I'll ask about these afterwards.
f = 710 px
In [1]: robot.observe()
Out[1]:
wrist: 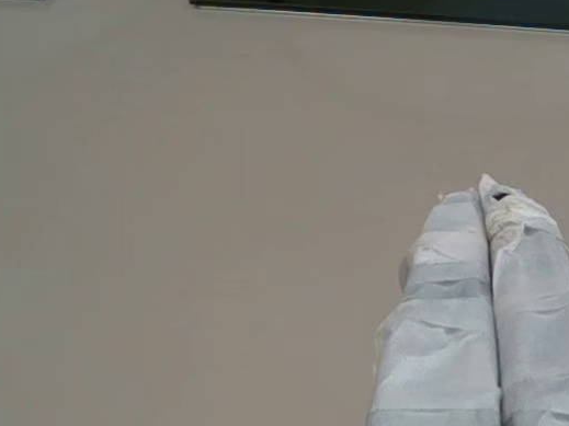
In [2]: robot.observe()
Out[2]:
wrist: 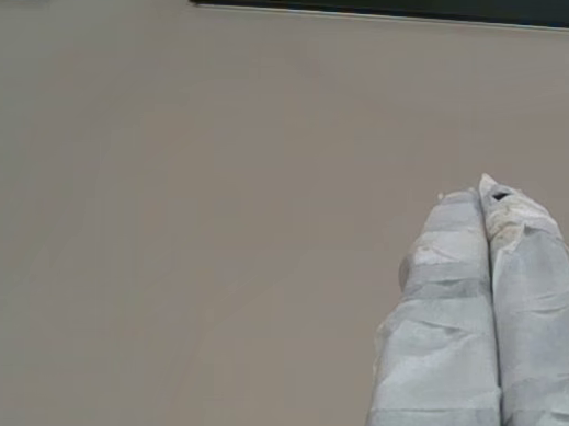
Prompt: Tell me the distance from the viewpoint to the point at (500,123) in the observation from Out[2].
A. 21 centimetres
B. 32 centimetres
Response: B

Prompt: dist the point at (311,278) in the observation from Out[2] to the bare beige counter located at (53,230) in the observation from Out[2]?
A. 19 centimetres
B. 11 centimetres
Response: B

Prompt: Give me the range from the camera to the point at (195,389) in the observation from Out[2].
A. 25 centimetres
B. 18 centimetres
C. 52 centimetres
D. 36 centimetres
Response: A

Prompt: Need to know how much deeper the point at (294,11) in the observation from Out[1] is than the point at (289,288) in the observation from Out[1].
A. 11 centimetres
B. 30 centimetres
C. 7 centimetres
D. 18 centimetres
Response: A

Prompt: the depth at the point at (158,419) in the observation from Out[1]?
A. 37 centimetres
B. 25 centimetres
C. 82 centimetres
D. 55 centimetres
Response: B

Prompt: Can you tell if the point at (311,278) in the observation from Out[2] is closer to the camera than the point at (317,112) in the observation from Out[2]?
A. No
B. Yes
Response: B

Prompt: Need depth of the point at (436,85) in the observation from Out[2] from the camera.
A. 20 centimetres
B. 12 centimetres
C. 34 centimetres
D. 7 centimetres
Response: C

